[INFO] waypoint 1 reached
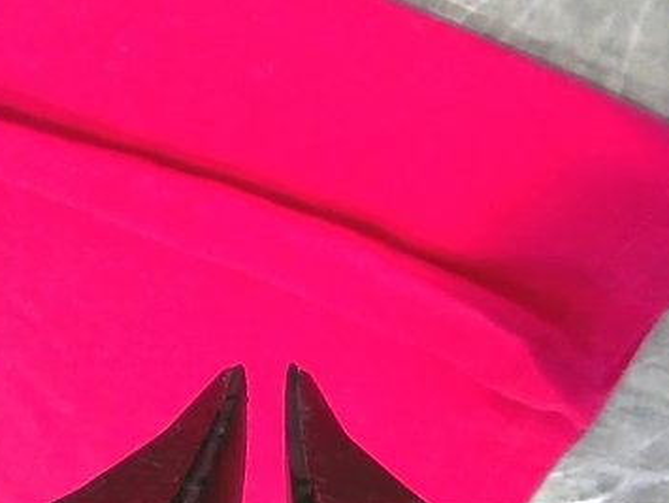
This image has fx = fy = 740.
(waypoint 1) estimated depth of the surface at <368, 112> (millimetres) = 189
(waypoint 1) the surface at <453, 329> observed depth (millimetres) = 210
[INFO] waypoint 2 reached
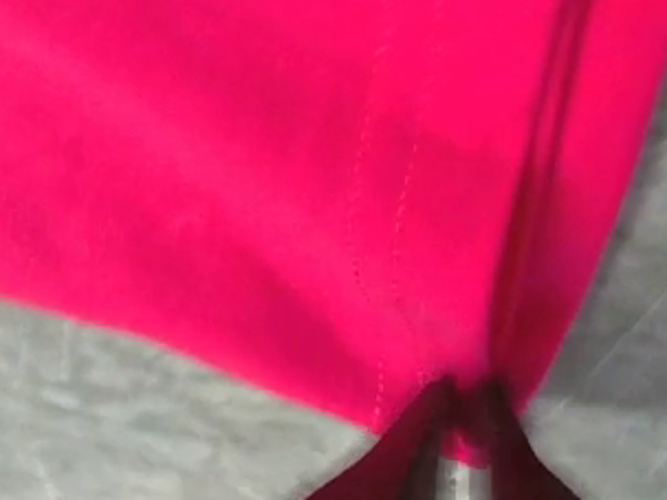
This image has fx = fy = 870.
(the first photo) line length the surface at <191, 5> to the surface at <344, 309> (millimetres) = 92
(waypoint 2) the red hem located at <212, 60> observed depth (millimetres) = 127
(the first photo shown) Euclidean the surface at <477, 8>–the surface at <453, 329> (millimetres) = 85
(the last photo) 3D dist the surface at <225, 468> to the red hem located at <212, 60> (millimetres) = 112
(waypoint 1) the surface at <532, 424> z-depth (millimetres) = 222
